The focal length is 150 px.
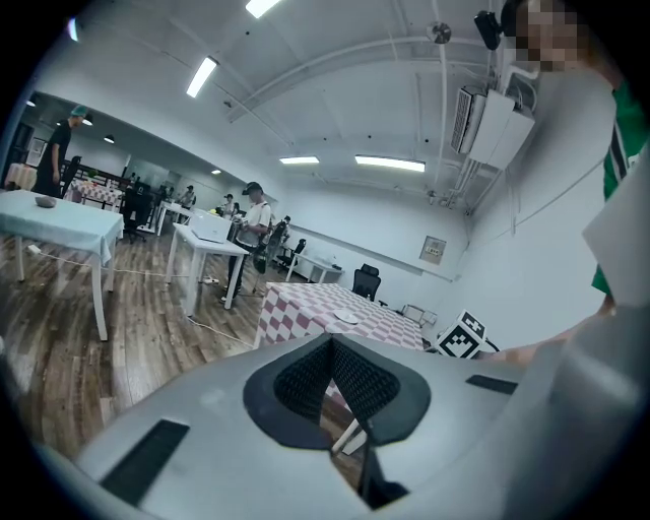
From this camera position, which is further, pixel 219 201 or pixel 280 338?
pixel 219 201

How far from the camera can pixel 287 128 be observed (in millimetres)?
2800

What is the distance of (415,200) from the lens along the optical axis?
3201mm

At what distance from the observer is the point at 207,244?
1210 mm

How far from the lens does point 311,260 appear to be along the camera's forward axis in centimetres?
339.2

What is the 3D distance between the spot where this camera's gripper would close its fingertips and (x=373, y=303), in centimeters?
153.7

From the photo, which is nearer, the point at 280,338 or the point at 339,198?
the point at 280,338

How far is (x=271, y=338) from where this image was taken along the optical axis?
864 mm

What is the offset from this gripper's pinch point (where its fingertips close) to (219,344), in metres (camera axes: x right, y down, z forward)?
(-0.939, 0.685, 0.951)

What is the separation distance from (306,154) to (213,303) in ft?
12.738

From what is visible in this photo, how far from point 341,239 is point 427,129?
115.25 inches

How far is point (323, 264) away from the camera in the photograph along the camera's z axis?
133.80 inches

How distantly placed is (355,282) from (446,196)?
263.9 centimetres

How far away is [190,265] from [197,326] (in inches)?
63.18

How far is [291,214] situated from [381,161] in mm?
3267

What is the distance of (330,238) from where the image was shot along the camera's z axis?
13.495 ft

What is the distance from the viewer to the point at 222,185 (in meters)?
4.053

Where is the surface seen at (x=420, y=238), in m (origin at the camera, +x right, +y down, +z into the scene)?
(2.070, -0.471, 3.103)

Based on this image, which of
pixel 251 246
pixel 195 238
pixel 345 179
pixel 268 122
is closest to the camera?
pixel 195 238

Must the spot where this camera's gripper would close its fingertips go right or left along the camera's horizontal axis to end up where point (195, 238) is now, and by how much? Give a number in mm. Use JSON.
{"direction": "left", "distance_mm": 1270}

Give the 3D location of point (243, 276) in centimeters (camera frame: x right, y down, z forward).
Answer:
(-167.0, 34.6, 279.2)

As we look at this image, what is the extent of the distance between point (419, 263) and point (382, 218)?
135.5cm

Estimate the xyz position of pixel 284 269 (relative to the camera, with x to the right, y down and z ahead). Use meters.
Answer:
(-1.302, 0.315, 4.531)

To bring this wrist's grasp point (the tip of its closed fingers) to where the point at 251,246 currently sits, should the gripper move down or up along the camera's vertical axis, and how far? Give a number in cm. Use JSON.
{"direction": "up", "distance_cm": 22.8}

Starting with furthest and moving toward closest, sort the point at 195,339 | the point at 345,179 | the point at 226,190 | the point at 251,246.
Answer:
the point at 226,190 > the point at 345,179 > the point at 251,246 > the point at 195,339

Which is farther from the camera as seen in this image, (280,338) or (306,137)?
(306,137)

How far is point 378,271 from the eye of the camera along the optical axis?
2712mm
